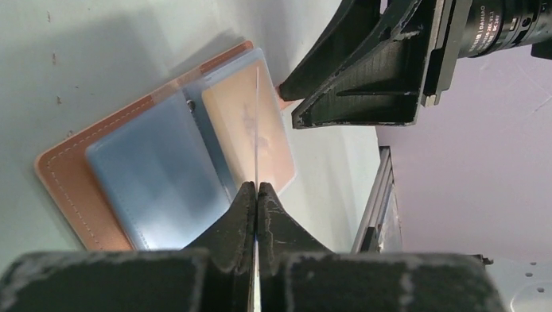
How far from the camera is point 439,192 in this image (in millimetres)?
678

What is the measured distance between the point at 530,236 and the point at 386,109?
0.609 metres

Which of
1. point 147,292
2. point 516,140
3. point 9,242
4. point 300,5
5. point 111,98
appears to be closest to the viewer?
point 147,292

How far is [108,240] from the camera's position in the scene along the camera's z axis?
134mm

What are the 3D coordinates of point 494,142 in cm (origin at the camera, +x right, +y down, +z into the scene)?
(36.7, -2.3, 58.9)

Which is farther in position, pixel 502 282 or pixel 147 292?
pixel 502 282

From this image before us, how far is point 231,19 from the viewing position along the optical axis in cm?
21.9

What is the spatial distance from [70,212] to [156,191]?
3.7cm

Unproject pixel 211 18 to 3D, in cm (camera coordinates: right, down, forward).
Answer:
(-3.9, -8.2, 20.0)

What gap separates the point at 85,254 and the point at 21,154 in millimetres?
101

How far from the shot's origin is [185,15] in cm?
18.0

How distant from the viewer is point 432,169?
659 millimetres

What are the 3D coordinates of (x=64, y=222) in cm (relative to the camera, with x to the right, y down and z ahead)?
(-7.7, 2.4, 12.1)

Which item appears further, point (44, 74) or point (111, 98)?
point (111, 98)

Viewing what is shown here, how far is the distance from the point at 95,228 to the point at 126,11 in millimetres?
94

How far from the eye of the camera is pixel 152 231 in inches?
5.81

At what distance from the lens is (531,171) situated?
590 mm

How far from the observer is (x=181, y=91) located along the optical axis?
173mm

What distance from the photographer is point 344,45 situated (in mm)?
245

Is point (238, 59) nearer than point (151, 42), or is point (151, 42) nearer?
point (151, 42)

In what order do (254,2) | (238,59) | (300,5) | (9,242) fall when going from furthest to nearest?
1. (300,5)
2. (254,2)
3. (238,59)
4. (9,242)

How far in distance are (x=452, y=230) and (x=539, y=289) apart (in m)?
0.401

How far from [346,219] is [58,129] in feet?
1.173
